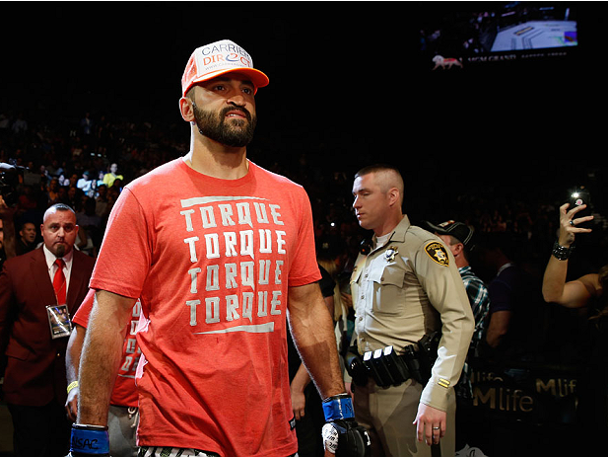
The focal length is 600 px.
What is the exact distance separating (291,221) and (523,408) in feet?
9.23

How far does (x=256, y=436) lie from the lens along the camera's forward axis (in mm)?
1816

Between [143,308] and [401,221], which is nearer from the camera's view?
[143,308]

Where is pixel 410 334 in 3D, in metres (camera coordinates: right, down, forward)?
(0.57, 0.56, 3.22)

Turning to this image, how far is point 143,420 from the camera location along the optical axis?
70.4 inches

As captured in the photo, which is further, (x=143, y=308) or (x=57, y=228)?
(x=57, y=228)

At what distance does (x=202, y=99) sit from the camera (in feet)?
6.58

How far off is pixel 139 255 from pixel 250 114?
61 centimetres

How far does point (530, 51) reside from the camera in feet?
56.3

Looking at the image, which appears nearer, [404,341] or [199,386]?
[199,386]

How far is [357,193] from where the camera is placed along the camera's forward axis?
3.56 meters

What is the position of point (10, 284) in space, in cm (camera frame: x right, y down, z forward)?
(-194, 37, 402)

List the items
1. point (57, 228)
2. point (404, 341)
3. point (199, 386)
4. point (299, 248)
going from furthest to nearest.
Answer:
point (57, 228)
point (404, 341)
point (299, 248)
point (199, 386)

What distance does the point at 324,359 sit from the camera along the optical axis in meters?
2.07

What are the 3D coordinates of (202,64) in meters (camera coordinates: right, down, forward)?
(-0.34, -0.54, 2.00)

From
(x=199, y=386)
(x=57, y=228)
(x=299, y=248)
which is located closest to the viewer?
(x=199, y=386)

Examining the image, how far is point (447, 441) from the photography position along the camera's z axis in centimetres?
309

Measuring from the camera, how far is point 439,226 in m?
4.31

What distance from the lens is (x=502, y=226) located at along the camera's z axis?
12.2 meters

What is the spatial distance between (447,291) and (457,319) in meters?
0.15

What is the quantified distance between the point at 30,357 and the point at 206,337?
8.74 ft

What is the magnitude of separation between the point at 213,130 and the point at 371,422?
6.47 ft

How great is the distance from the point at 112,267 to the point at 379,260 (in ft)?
6.19
